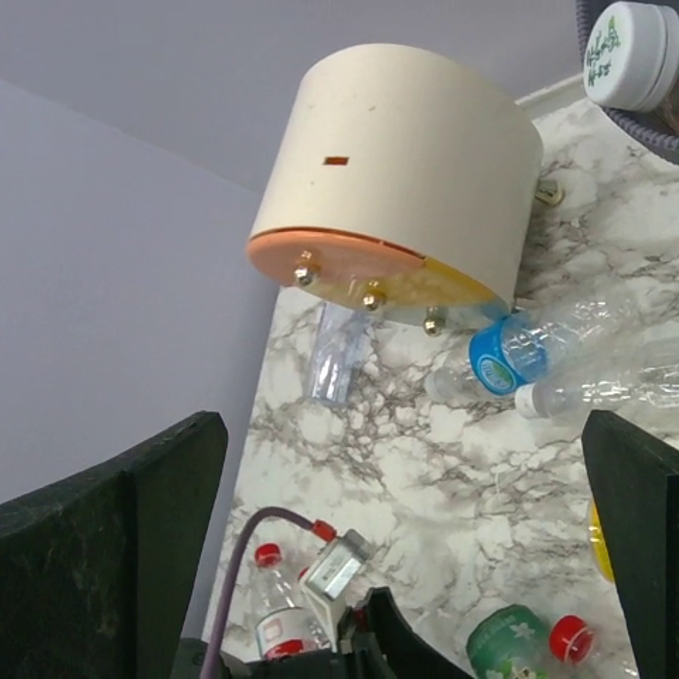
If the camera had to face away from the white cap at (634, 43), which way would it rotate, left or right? Left.
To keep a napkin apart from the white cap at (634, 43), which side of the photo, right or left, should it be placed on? Left.
